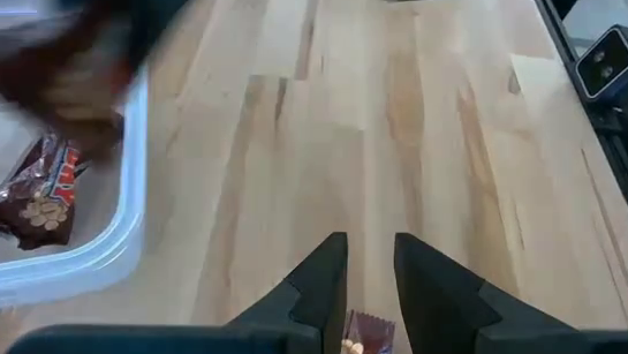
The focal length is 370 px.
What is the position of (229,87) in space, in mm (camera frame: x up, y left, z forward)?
(64, 60, 273)

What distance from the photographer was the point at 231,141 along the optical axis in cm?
24.6

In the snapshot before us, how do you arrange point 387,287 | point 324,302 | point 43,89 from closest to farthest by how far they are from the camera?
1. point 324,302
2. point 43,89
3. point 387,287

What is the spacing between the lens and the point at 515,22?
36.0 centimetres

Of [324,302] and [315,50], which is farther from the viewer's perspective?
[315,50]

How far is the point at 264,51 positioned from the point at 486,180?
193 millimetres

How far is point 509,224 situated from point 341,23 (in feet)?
0.714

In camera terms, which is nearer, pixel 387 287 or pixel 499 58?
pixel 387 287

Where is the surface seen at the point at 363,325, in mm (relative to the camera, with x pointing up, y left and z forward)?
(-71, -24, 175)

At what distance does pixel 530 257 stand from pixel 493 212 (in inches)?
1.34

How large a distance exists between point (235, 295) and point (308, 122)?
0.125m

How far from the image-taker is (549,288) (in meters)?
0.207

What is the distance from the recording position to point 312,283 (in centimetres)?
7.2

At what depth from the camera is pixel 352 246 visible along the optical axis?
212 mm

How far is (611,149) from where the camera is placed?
10.56 inches

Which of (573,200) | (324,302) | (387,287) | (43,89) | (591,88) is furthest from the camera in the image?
(591,88)

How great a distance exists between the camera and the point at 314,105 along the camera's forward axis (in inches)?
10.64

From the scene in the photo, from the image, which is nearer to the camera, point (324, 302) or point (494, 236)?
point (324, 302)

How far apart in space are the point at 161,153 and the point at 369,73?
6.51 inches

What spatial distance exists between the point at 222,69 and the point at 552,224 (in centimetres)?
25.3

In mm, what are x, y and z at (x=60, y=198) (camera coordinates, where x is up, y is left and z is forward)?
(-12, 132, 200)

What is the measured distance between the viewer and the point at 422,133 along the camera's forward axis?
265 millimetres

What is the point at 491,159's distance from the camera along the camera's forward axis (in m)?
0.257
